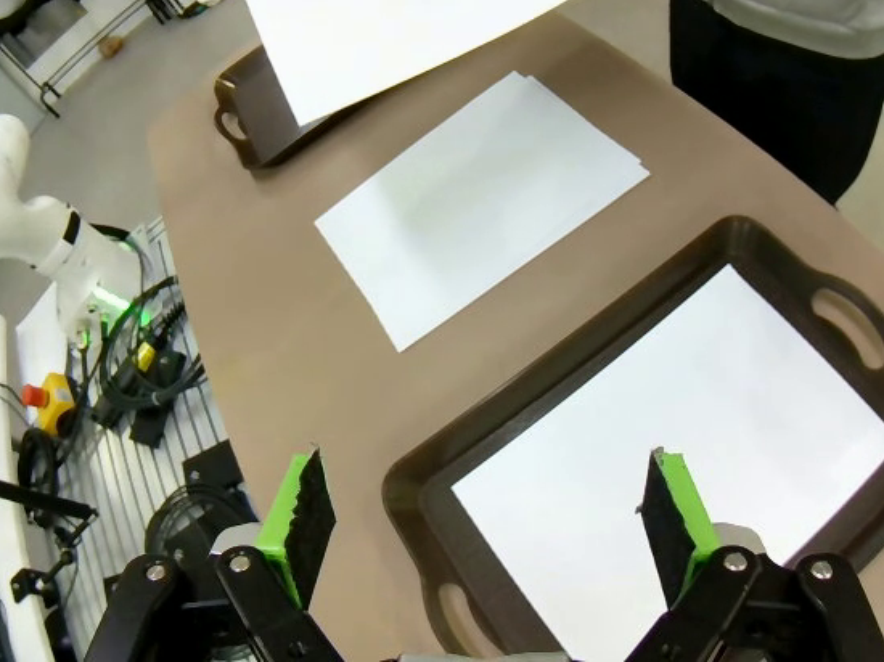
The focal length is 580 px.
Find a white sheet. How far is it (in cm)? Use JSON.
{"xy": [516, 171], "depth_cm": 58.8}
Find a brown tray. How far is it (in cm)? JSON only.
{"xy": [444, 542], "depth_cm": 43.2}
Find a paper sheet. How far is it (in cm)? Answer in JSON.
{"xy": [724, 384], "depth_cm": 42.6}
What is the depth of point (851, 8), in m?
0.438
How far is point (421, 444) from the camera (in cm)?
45.2
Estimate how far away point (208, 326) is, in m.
0.615
